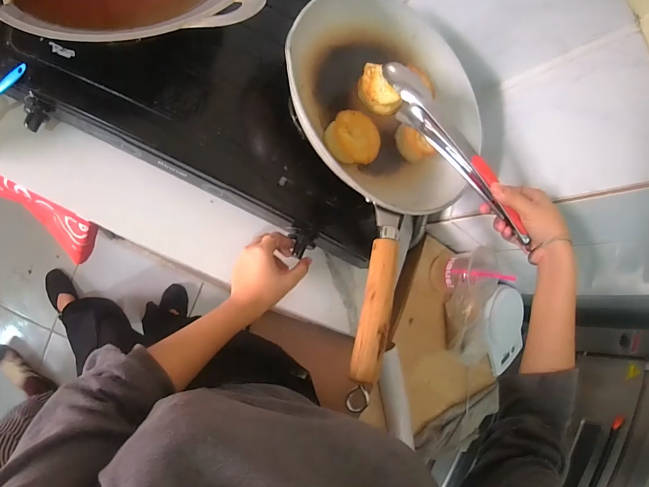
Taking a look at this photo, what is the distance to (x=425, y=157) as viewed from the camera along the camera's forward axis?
0.543 meters

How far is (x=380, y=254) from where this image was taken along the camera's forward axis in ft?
1.335

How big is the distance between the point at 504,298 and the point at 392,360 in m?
0.318

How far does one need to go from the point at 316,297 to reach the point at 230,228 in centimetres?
17.6

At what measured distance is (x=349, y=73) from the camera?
490mm

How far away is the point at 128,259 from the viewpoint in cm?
108.0

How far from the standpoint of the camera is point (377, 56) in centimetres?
50.6

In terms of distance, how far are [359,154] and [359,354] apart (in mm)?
233

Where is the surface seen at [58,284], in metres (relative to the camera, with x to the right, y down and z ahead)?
(-0.803, 0.136, 0.962)

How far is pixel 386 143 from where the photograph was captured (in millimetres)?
521

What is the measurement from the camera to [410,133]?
1.640 feet

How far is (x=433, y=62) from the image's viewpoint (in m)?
0.525

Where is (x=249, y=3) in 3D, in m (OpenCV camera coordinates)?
(-0.062, -0.241, 0.326)

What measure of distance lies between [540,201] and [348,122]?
24.8cm

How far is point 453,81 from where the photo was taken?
20.42 inches

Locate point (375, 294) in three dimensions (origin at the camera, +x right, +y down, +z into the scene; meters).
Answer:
(0.054, 0.052, 0.391)

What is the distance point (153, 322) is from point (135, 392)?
2.853ft
